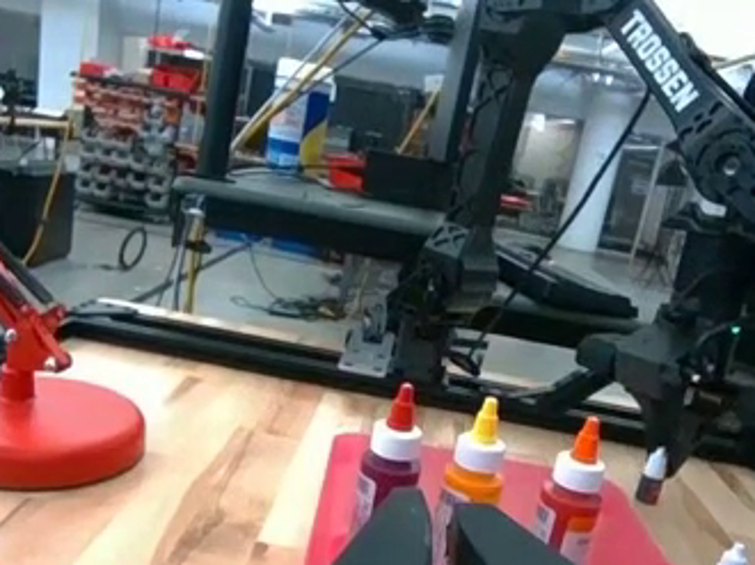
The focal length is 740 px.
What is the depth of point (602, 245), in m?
4.730
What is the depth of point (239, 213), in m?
1.041
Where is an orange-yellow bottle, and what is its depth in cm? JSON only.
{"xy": [472, 476], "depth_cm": 42.1}
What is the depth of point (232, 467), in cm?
54.7
